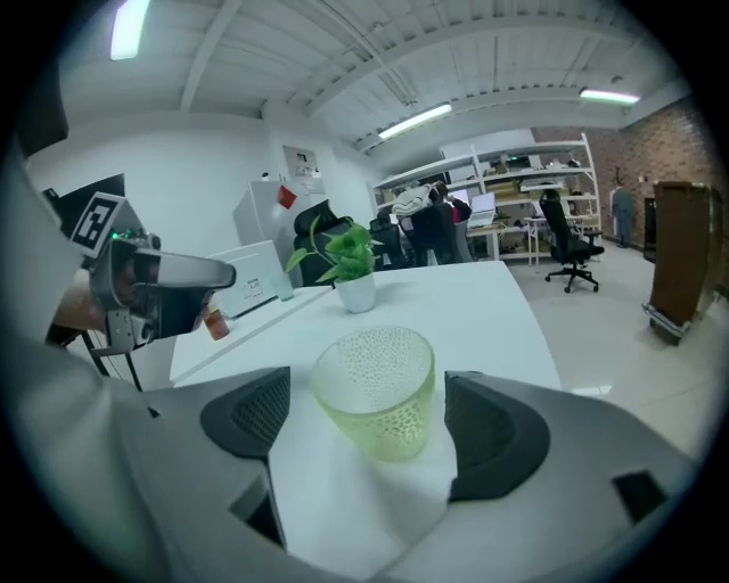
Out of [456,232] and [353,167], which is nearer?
[456,232]

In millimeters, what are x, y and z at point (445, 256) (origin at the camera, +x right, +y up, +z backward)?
(733, 283, -1443)

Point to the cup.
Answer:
[376, 393]

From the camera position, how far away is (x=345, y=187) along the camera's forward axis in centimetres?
265.5

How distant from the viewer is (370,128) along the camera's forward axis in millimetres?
2511

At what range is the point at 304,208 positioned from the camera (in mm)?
1310

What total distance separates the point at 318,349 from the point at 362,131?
383.0 centimetres

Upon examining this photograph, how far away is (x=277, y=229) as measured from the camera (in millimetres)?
1132

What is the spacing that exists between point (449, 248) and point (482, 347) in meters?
1.407

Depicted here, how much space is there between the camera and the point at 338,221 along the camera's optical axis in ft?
3.362

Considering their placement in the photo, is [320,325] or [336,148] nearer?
[320,325]

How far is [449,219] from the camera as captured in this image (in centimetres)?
127.2

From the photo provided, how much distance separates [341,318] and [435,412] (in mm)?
300

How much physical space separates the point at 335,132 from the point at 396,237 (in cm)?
234.1

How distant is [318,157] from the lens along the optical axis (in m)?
1.866

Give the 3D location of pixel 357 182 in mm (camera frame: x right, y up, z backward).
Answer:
(-133, 1977, -2917)

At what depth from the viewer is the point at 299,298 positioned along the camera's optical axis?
621 mm

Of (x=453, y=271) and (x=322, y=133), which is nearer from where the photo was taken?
(x=453, y=271)
